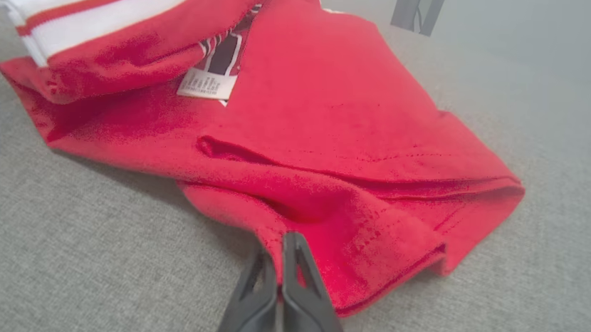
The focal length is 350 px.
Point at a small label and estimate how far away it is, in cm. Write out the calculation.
Location: (206, 85)
Edges: (182, 80), (231, 90)
Span in the image = sqrt((231 - 182)^2 + (90 - 80)^2) = 50 px
Actual span: about 2.7 cm
Depth = focal length * actual span / span in the image = 350 * 2.7 / 50 = 18.9 cm
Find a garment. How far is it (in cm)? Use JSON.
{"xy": [330, 158], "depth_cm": 15.2}
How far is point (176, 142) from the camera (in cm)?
15.8
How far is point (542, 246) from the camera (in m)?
0.15
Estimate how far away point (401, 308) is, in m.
0.13
